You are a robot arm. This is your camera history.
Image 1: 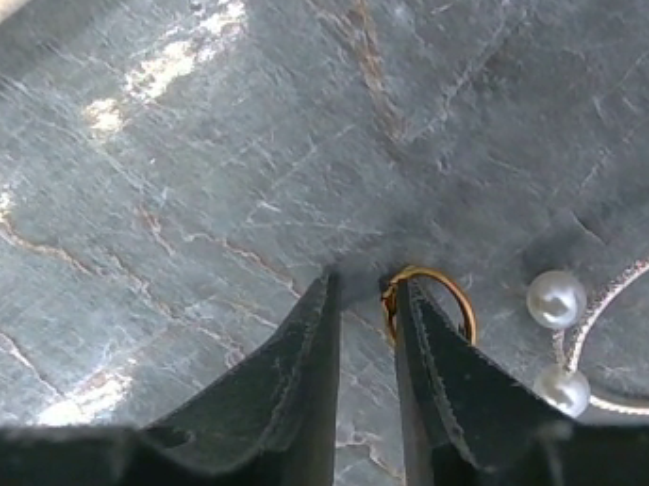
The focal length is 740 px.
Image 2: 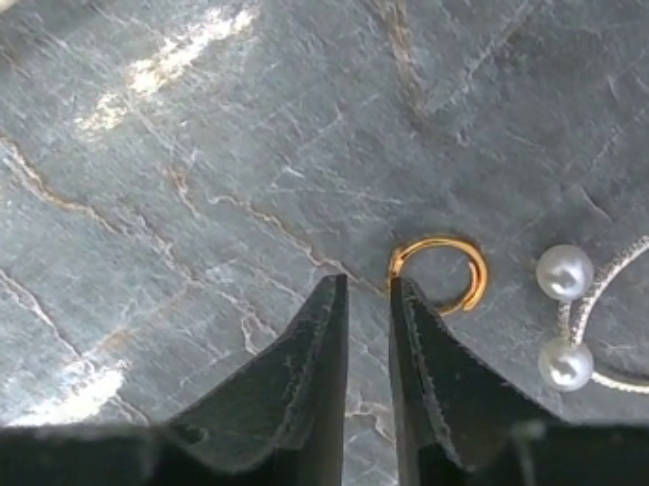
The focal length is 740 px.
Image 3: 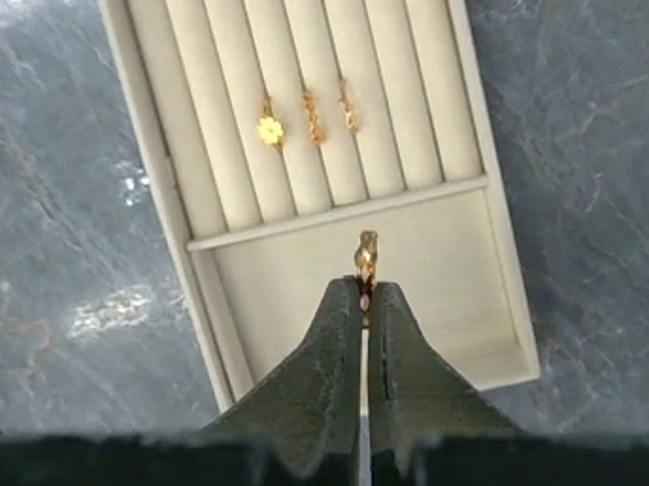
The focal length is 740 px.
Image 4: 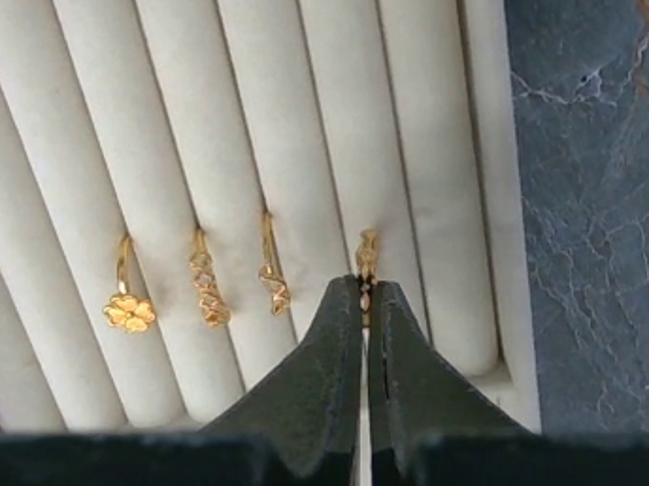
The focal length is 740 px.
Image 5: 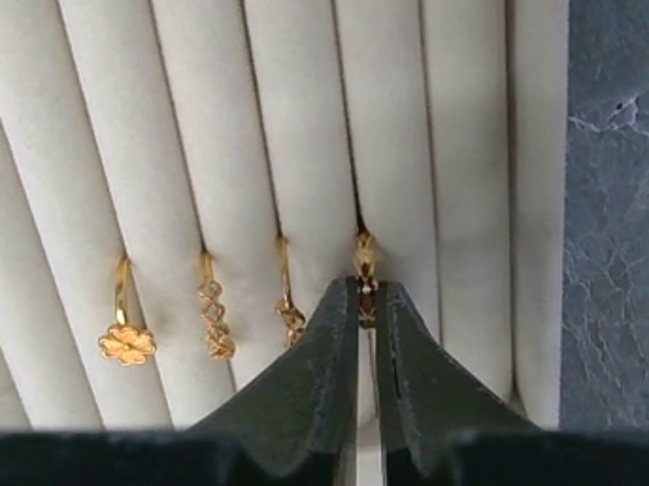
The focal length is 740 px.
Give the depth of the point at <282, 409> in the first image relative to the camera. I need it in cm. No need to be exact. 9 centimetres
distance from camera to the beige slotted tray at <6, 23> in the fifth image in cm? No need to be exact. 13 centimetres
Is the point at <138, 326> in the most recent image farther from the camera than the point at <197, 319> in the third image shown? no
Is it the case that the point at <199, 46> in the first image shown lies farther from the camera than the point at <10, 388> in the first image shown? no
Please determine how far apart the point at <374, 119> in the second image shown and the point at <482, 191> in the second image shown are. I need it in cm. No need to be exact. 3 centimetres
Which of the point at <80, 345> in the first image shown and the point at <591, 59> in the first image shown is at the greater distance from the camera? the point at <80, 345> in the first image shown
